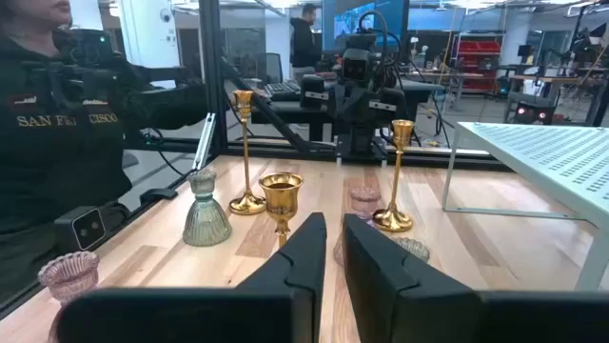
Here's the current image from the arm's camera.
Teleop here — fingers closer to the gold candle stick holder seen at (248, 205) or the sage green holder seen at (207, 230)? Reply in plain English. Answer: My pick is the sage green holder.
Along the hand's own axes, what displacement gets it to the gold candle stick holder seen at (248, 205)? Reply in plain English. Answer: The gripper should go 0.107 m left, 0.173 m down and 0.368 m forward.
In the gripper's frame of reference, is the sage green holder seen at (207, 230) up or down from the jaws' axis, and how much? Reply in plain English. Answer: For the arm to point straight at the sage green holder seen at (207, 230), its up/down shift in the end effector's frame is 0.163 m down.
